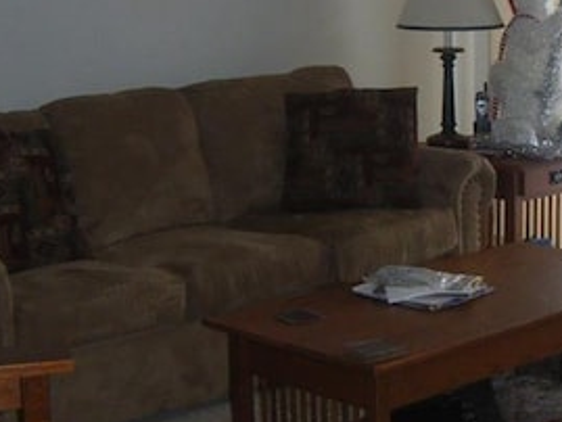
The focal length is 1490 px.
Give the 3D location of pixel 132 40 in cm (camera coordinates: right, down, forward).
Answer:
(-53, -61, 536)

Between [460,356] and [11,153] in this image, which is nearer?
[460,356]

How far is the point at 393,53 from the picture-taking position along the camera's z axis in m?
6.29

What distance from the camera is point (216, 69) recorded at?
18.5 ft

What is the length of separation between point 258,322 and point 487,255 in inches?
37.8

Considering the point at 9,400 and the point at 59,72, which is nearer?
the point at 9,400

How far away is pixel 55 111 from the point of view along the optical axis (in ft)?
15.9

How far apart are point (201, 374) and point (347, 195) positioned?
0.97 meters

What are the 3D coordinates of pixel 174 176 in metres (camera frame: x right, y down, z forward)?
(-0.35, -0.12, 4.99)

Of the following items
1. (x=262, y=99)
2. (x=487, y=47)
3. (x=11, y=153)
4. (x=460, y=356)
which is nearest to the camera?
(x=460, y=356)

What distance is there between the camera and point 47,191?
4553 millimetres

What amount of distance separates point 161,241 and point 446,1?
1.52 meters

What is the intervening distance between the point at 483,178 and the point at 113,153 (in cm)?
131

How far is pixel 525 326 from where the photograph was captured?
3798 mm

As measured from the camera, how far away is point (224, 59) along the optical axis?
564 centimetres

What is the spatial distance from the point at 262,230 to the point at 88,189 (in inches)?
23.5

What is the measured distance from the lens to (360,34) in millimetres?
6117

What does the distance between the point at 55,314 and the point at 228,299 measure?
621mm

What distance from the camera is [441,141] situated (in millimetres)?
5696

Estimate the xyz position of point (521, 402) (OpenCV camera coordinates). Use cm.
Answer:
(68, 54, 419)

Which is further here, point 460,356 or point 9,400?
point 460,356

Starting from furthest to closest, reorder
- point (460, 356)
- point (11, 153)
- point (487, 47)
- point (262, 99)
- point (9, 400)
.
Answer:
point (487, 47)
point (262, 99)
point (11, 153)
point (460, 356)
point (9, 400)

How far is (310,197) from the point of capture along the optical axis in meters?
5.16
